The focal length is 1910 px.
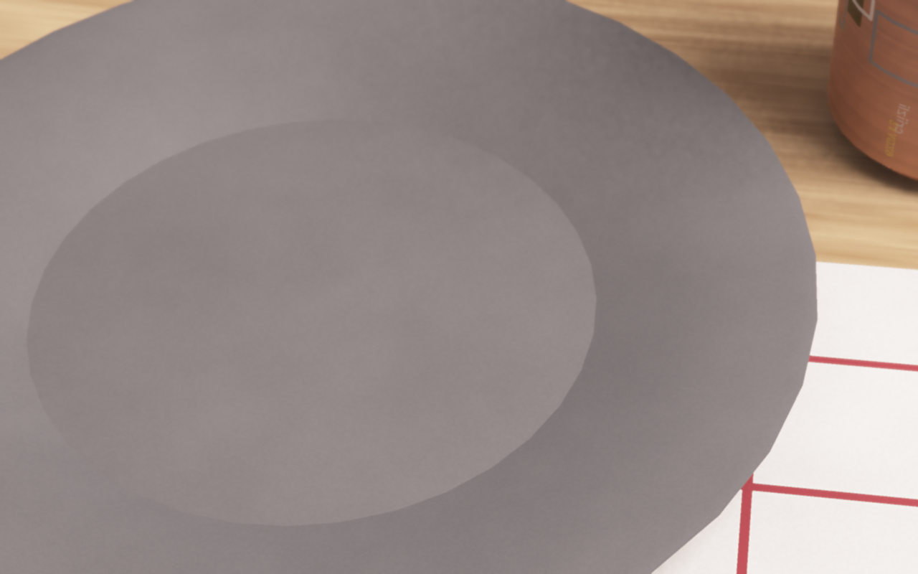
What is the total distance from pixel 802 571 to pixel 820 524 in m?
0.01

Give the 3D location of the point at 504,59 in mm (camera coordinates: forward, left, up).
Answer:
(476, -11, 57)

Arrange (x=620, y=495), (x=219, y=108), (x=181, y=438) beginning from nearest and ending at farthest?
(x=620, y=495) < (x=181, y=438) < (x=219, y=108)

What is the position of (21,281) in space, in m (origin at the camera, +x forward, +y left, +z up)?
(0.435, 0.100, 0.001)

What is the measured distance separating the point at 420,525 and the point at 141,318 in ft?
0.29

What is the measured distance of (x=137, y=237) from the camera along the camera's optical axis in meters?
0.45

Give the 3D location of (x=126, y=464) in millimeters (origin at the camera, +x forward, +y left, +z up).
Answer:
(397, 69, -37)

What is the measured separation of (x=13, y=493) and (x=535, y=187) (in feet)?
0.47

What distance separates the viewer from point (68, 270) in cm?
43.9

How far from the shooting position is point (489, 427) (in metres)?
0.40

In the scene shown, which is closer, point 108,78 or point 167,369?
point 167,369

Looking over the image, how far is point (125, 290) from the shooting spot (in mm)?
434

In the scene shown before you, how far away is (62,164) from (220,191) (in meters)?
0.04

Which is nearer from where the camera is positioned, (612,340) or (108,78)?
(612,340)

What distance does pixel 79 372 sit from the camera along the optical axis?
0.42 metres

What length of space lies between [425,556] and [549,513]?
1.02 inches

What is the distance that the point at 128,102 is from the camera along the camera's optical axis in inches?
18.60

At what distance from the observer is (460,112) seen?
471mm

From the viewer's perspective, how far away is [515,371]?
0.41m

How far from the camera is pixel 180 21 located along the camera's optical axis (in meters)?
0.49

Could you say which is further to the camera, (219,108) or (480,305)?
(219,108)

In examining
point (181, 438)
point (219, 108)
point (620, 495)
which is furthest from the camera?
point (219, 108)
